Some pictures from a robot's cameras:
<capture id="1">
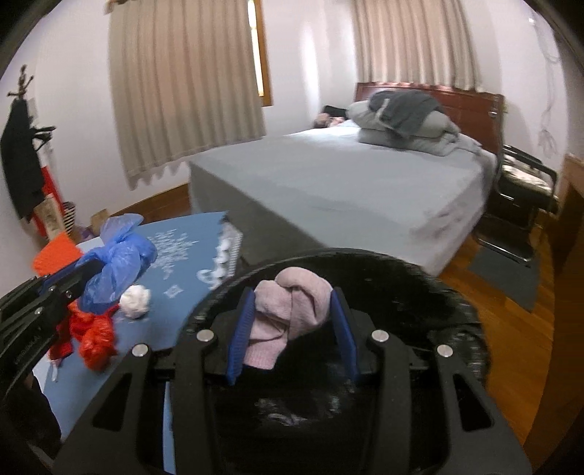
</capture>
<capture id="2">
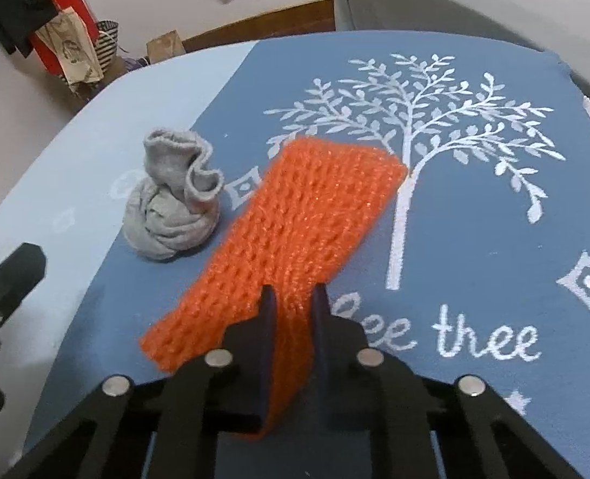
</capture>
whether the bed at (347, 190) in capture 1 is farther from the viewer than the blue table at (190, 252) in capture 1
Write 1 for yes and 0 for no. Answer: 1
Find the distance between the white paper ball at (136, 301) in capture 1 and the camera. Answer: 25.1 cm.
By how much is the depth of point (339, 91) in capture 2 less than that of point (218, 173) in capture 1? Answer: 87.1 cm.
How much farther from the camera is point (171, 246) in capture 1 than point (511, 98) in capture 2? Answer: 22.9 cm.
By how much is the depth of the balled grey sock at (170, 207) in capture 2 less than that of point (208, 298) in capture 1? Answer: 11.5 cm.
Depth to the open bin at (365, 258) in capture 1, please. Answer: 30.2 cm.
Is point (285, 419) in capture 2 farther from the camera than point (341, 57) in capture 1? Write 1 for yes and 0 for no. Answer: 0
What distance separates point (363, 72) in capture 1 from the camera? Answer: 197.3 cm.
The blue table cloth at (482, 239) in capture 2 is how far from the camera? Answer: 13.6 cm.
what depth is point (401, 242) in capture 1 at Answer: 46.2 cm.
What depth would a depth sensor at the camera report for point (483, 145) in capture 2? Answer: 16.9 cm.
